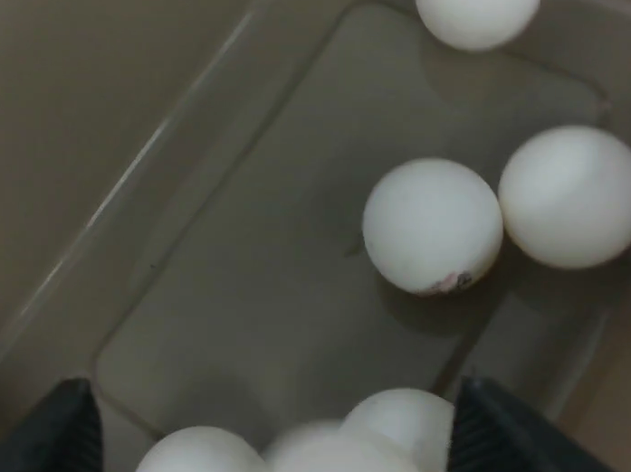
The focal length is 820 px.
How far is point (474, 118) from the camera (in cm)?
29.1
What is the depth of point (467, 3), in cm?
27.2
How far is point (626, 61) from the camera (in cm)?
28.6
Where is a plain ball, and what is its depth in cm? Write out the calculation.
Pixel: (574, 185)
Opposite edges: (573, 126), (573, 268)
Size in pixels = 268 - 126 = 142 px
Actual size ≈ 4.4 cm
Distance = focal length · actual size / size in pixels = 820 · 4.4 / 142 = 25.4 cm
